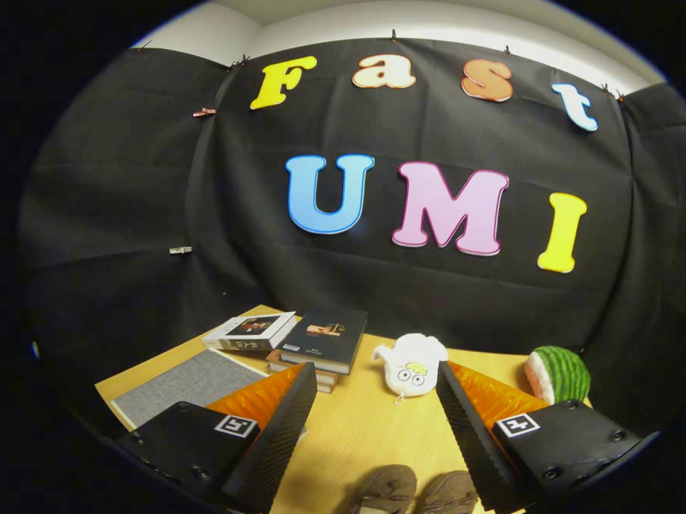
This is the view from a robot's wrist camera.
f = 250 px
[INFO] camera-to-point [431, 334] distance (centimeters): 82.6
[INFO] lens-to-point [478, 153] distance (centimeters): 68.3
[INFO] the watermelon-slice toy depth from viewpoint (centimeters): 32.6
[INFO] camera range to the white plush toy (centimeters): 49.1
[INFO] wooden table (x, y): [361, 430]
